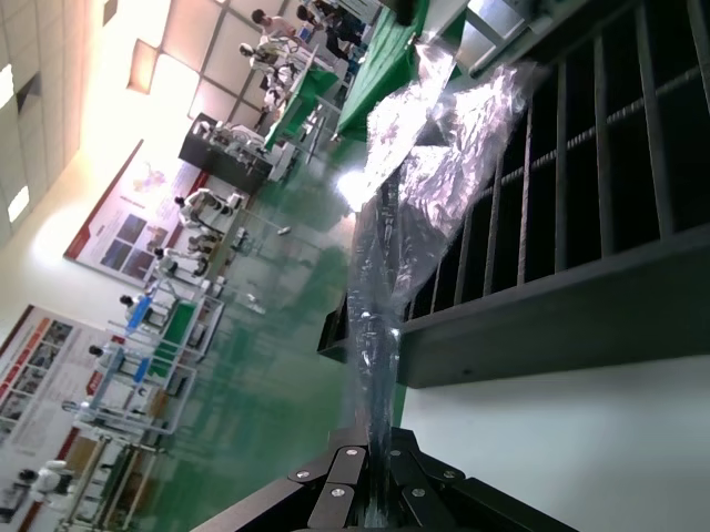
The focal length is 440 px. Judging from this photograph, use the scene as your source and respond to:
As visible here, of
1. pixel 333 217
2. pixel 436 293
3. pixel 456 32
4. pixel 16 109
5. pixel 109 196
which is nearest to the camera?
pixel 436 293

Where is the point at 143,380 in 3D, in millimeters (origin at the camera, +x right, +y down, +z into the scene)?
(-2806, 1574, 5827)

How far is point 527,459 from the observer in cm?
43.3

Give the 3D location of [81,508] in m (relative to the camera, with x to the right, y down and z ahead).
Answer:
(-3.272, 2.958, 5.208)

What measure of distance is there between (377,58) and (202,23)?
5996 mm

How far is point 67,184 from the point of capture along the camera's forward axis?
6616mm

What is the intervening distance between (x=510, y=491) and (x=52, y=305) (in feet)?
23.96

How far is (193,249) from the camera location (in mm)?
4797

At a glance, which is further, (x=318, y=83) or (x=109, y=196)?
(x=109, y=196)

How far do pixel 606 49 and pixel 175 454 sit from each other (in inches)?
228.37

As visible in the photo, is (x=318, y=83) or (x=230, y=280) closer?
(x=318, y=83)

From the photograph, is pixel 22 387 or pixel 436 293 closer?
pixel 436 293

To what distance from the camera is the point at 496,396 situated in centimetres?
50.2

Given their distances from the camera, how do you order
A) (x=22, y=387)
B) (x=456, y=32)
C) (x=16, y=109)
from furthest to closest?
1. (x=22, y=387)
2. (x=16, y=109)
3. (x=456, y=32)

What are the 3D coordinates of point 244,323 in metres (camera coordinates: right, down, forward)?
(-1.297, 0.715, 5.262)

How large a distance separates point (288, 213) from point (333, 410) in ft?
11.80

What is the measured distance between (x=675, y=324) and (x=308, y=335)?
120.85 inches

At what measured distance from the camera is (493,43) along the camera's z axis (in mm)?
2501

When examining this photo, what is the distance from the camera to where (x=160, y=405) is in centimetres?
587.3

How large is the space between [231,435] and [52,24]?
17.089 feet

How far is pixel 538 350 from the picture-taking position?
40.7 cm

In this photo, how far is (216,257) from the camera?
15.623 feet

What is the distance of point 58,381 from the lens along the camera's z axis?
5.98 metres
